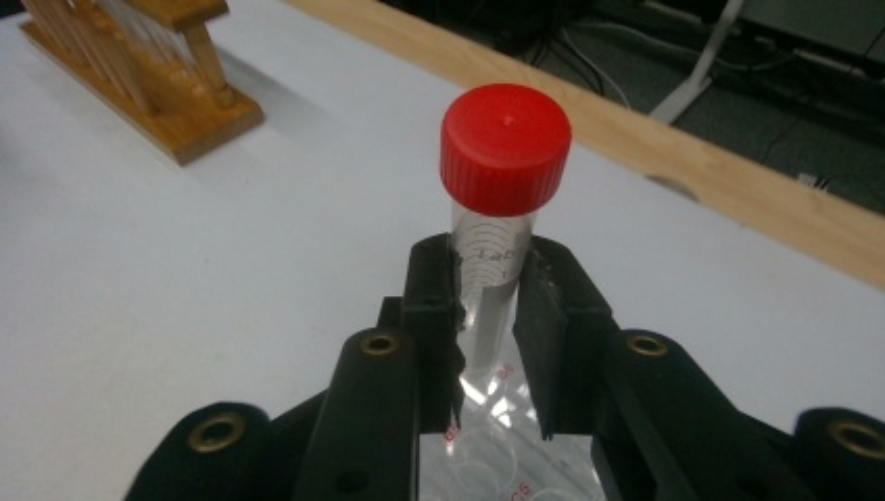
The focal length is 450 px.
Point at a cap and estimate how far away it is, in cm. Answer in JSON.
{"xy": [506, 122], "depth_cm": 6.5}
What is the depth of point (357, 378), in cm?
6.4
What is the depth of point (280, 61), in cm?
37.8
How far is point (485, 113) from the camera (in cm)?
6.6
